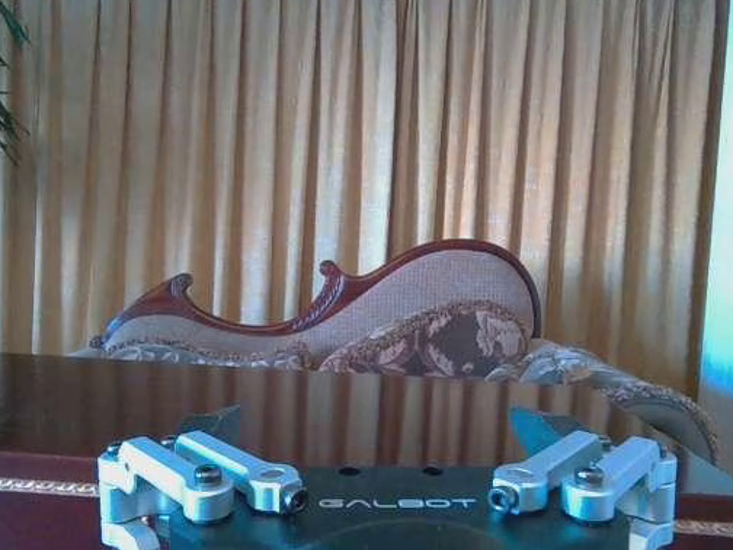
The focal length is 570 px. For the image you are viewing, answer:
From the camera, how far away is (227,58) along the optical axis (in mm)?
2657

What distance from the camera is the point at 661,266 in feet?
9.077

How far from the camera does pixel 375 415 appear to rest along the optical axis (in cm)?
75.2

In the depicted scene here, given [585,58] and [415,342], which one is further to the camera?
[585,58]

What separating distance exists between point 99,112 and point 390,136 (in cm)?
137.4

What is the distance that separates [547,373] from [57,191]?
7.841 ft

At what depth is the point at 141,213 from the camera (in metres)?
2.681

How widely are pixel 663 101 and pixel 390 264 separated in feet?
5.318

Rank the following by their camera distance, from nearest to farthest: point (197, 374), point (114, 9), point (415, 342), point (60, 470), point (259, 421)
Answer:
point (60, 470) → point (259, 421) → point (197, 374) → point (415, 342) → point (114, 9)

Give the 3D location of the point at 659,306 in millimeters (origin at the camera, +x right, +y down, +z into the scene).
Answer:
(1415, 152, 2776)

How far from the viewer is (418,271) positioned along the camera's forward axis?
2156 mm

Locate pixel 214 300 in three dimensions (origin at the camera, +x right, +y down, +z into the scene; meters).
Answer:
(-0.723, 0.121, 2.694)

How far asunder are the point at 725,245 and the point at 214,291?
2.170 meters

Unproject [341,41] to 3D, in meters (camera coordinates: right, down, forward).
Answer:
(-0.119, -1.087, 2.663)

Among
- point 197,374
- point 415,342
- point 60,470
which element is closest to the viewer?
point 60,470

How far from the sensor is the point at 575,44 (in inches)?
106.98

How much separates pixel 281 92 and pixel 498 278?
135.1cm

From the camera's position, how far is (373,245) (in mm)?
2656

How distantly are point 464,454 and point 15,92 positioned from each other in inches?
113.24

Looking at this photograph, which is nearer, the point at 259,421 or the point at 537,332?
the point at 259,421

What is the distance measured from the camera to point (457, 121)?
2.724 m

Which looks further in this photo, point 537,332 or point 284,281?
point 284,281

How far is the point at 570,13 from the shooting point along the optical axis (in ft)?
8.898
